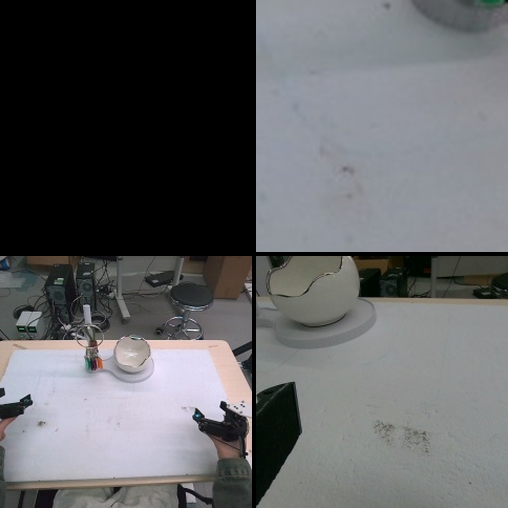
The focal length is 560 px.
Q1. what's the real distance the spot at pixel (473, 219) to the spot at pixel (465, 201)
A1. 10 mm

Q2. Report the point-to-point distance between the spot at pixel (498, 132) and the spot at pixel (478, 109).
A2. 17 mm

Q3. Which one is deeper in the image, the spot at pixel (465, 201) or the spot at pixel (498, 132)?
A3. the spot at pixel (498, 132)

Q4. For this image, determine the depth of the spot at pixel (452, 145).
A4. 273 mm

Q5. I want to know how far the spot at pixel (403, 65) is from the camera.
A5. 310 mm

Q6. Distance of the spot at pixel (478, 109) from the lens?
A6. 298 mm

